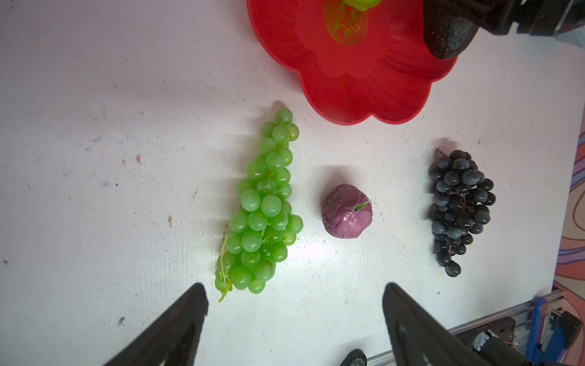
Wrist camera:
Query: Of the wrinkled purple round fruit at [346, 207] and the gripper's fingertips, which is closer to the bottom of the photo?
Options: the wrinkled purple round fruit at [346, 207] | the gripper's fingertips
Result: the gripper's fingertips
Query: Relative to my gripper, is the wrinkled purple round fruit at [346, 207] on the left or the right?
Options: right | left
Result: right
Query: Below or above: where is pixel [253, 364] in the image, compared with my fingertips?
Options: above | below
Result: below
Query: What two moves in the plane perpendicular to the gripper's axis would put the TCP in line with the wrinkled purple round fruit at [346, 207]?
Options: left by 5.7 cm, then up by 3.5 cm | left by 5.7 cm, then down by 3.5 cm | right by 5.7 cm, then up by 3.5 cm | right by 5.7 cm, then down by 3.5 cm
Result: right by 5.7 cm, then down by 3.5 cm
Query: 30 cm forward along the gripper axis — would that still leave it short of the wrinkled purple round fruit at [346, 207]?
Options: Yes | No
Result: No
